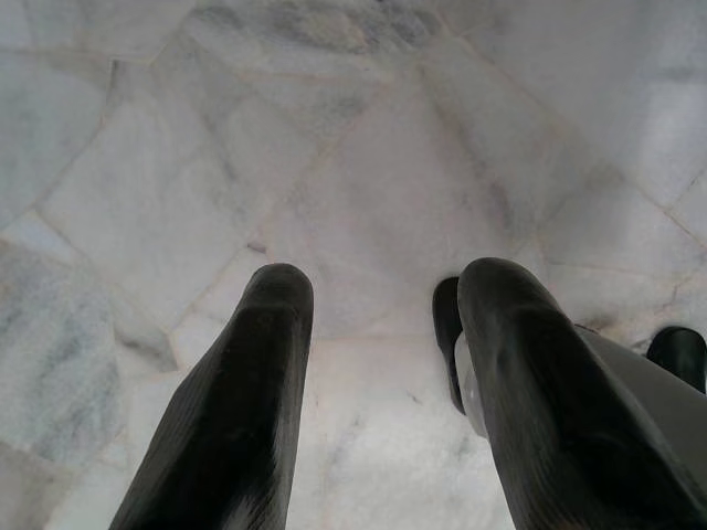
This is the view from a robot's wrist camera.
Prompt: Estimate depth: the point at x=77, y=430. Tell me briefly.
Response: 73.1 cm, roughly.

Prompt: Am I right that the point at x=620, y=151 is closer to the camera than the point at x=101, y=239, or not?
Response: Yes

Prompt: Quick one: depth of the point at x=87, y=456? Answer in a sentence.
Response: It's about 72.9 cm away.

Prompt: What depth does the camera see the point at x=30, y=170 at? Tell me briefly.
Response: 74.0 cm or so.

Prompt: Where along the depth axis is the point at x=146, y=343, counting from the camera? Tell me briefly.
Response: 71.3 cm, roughly.

Prompt: Is the point at x=378, y=403 at less than 50 cm from the camera?
Response: No

